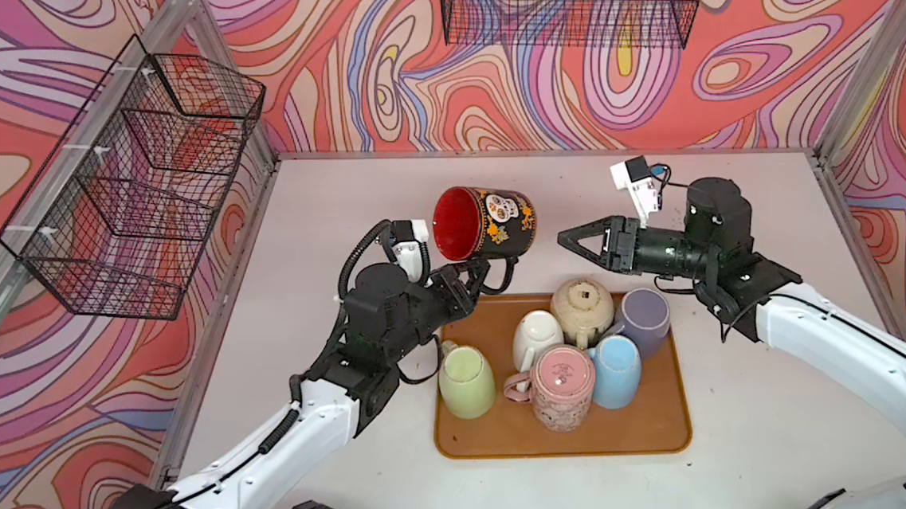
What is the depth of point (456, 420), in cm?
87.4
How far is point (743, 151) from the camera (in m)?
1.280
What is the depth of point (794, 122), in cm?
122.6
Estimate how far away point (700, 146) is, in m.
1.270
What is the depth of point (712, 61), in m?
1.114
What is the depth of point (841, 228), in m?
1.129
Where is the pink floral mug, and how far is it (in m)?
(560, 379), 0.798 m
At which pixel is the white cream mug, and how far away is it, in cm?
(532, 333), 85.3 cm
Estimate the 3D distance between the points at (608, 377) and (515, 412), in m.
0.163
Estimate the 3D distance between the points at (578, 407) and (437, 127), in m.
0.662
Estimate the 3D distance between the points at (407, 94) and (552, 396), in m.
0.664
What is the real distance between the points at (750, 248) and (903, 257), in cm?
55.7
